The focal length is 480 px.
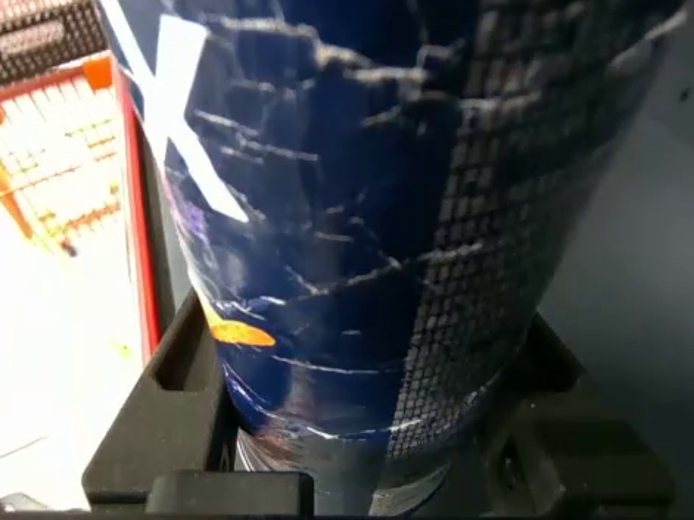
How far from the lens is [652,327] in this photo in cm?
21.6

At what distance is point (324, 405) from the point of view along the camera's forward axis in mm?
71

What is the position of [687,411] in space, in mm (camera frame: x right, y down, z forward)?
(131, 59, 192)

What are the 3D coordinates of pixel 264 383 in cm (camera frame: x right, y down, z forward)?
(-1.2, 1.8, 7.1)

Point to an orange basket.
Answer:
(22, 90)

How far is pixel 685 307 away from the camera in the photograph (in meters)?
0.219

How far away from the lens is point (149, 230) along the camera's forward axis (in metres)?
0.248

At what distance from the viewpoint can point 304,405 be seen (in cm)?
7.1

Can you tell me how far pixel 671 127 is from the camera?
0.912 ft

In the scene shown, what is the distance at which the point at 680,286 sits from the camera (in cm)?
22.7

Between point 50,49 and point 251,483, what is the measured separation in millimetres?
671

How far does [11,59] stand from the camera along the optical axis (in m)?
0.543
